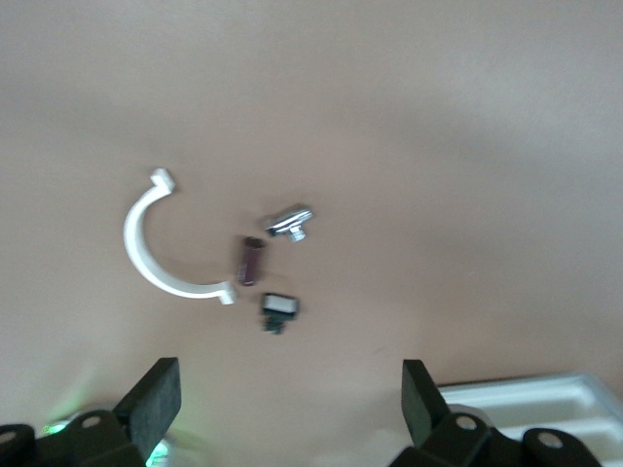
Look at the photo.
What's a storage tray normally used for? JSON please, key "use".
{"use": "holding and sorting small items"}
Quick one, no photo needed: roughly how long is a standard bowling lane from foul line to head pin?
It's about 18.3 m (60 ft) from the foul line to the head pin.
Okay, the spot at (136, 240) versus pixel (53, 346): which one's closer to the camera?
the spot at (136, 240)
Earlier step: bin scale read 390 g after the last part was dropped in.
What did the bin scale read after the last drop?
390 g
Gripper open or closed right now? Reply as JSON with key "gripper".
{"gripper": "open"}
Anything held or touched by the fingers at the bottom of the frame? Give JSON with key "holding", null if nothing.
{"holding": null}
